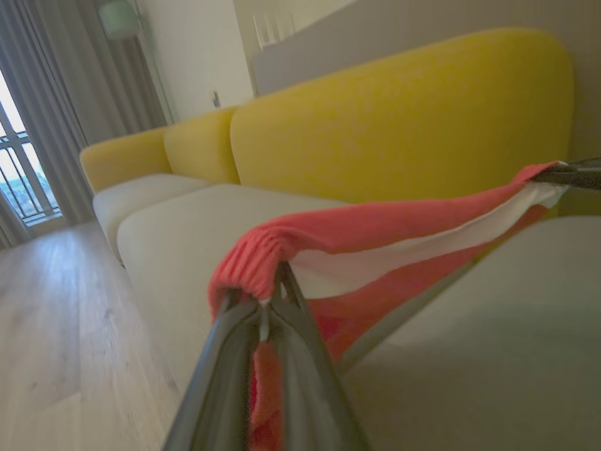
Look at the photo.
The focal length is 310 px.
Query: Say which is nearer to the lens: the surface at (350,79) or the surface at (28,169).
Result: The surface at (350,79)
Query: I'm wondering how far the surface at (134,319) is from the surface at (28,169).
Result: 2.64 meters
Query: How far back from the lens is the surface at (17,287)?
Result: 1.58 meters
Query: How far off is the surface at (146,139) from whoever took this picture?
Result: 2.25 meters
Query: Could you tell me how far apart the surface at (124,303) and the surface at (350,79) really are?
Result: 1.19 meters
